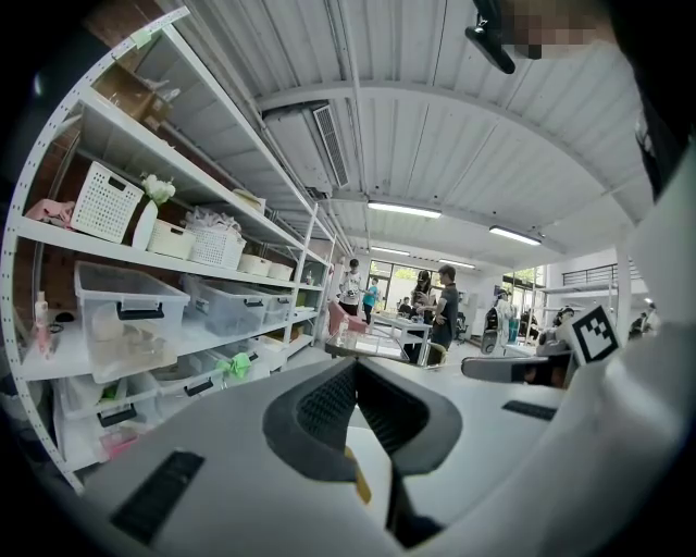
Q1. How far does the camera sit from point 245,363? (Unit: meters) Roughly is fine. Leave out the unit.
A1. 0.9

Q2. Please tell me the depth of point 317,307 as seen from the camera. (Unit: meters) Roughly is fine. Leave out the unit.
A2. 2.7

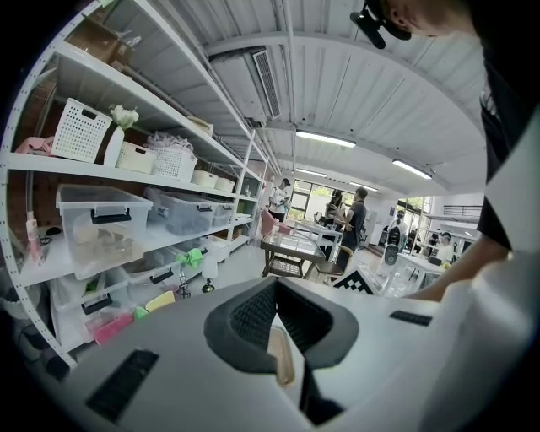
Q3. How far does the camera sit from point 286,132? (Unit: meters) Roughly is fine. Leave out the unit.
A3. 2.9

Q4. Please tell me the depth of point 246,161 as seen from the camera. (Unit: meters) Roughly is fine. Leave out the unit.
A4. 1.7

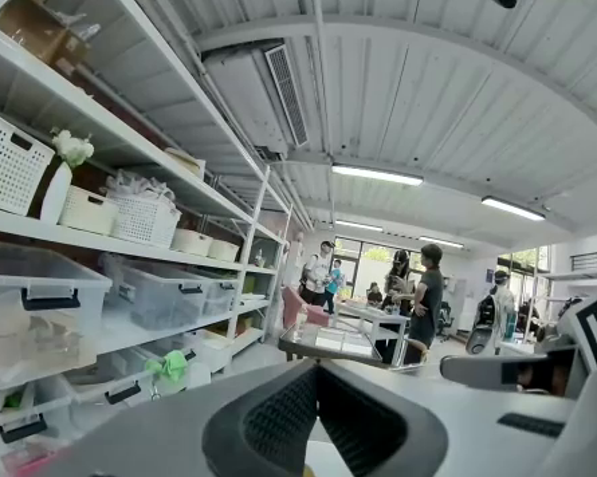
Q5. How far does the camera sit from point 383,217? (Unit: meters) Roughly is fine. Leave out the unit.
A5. 4.4

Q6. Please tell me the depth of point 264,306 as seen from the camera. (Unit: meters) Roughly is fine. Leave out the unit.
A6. 2.6

